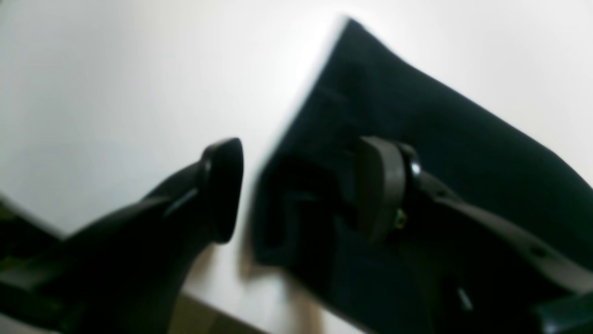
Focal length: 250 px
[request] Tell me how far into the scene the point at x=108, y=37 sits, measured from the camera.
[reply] About 16.7 centimeters
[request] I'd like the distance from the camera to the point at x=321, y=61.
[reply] About 17.7 centimeters
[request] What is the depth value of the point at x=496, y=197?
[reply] About 16.2 centimeters
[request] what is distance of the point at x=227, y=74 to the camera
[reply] About 17.1 centimeters
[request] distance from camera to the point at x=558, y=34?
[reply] About 19.3 centimeters
